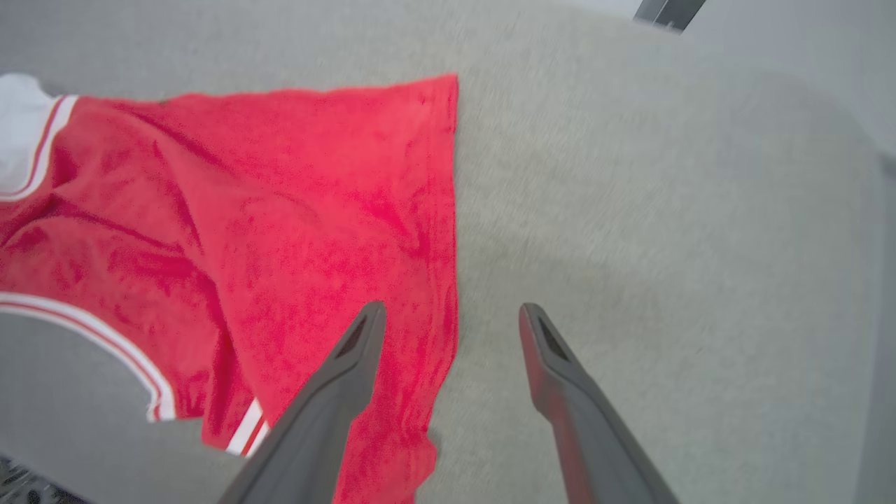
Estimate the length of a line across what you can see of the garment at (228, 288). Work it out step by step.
Physical size ≈ 22.8 cm
Opposite edges: (228, 450), (229, 96)
Apparent size = √((229 - 228)² + (450 - 96)²) = 354 px
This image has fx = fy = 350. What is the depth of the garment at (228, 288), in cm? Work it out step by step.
Depth = focal length · physical size / apparent size = 350 · 22.8 / 354 = 22.5 cm
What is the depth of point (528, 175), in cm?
23.9
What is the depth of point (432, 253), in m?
0.215
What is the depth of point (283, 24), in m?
0.262
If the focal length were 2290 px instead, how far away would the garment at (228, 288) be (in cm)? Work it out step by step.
Depth = focal length · physical size / apparent size = 2290 · 22.8 / 354 = 147.5 cm
